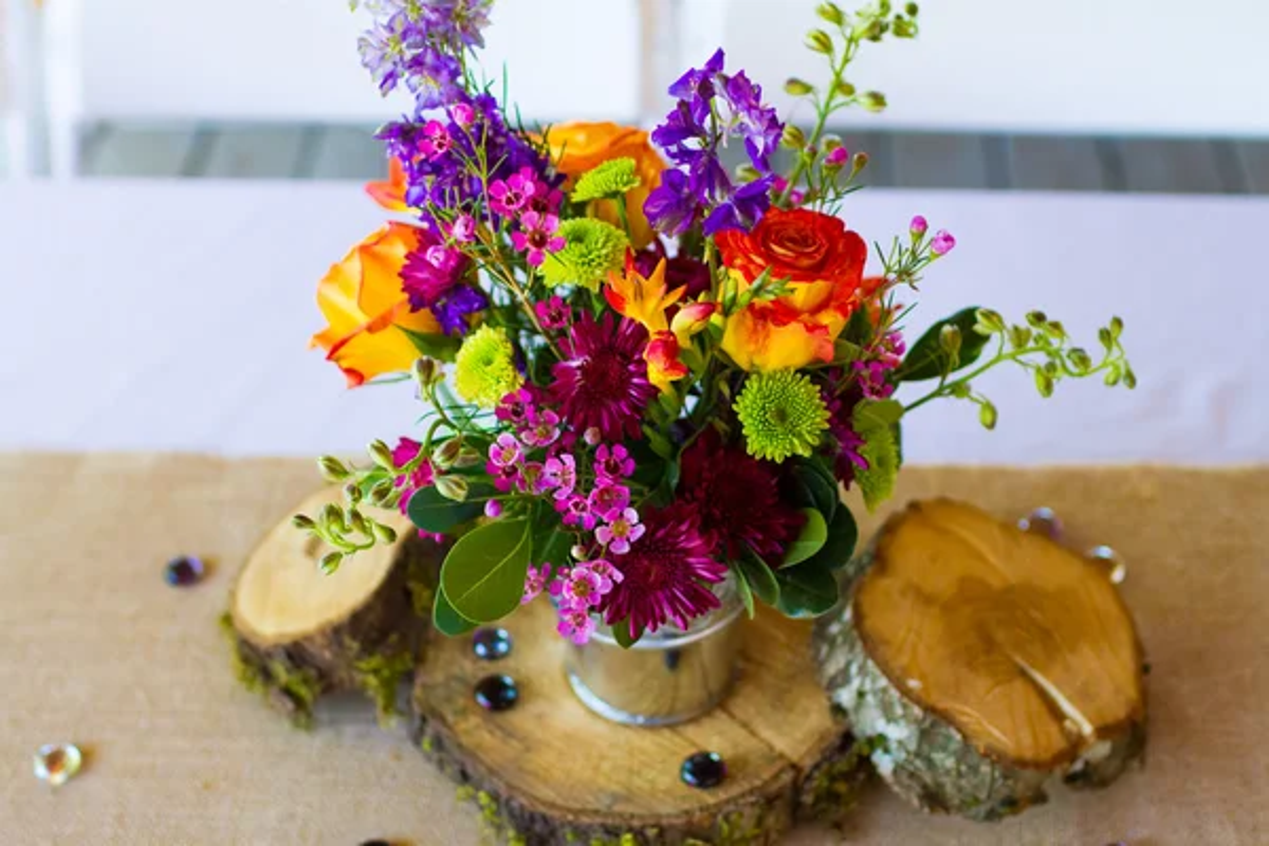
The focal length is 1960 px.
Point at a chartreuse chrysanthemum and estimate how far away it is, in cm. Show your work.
Location: (781, 415)
Endpoints: (749, 377), (811, 453)
Size in pixels = √((811 - 749)² + (453 - 377)²) = 98 px
True size ≈ 3.5 cm
Depth = focal length × true size / size in pixels = 1960 × 3.5 / 98 = 70.0 cm
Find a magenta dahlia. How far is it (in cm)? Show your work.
Location: (737, 500)
Endpoints: (688, 449), (783, 555)
Size in pixels = √((783 - 688)² + (555 - 449)²) = 142 px
True size ≈ 5.3 cm
Depth = focal length × true size / size in pixels = 1960 × 5.3 / 142 = 73.2 cm
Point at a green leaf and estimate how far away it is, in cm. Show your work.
Location: (487, 569)
Endpoints: (462, 614), (519, 521)
Size in pixels = √((519 - 462)² + (614 - 521)²) = 109 px
True size ≈ 4.0 cm
Depth = focal length × true size / size in pixels = 1960 × 4.0 / 109 = 71.9 cm
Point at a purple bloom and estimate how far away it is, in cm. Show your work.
Location: (701, 157)
Endpoints: (705, 233), (722, 51)
Size in pixels = √((722 - 705)² + (233 - 51)²) = 183 px
True size ≈ 6.3 cm
Depth = focal length × true size / size in pixels = 1960 × 6.3 / 183 = 67.5 cm
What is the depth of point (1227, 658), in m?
0.94
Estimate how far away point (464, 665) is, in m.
0.91
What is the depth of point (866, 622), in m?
0.86
